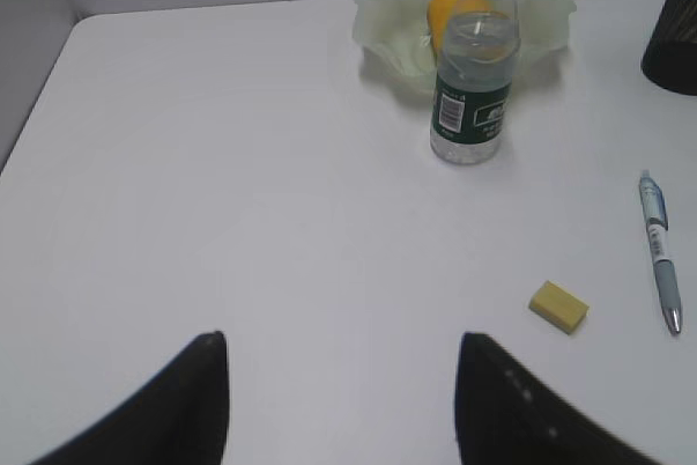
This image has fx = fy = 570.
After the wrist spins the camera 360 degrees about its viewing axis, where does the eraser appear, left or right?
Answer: Right.
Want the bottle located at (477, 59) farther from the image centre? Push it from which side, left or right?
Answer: Left.
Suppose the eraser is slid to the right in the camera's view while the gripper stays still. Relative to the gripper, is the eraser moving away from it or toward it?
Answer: Away from it.
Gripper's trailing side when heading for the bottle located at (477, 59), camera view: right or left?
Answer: Left.
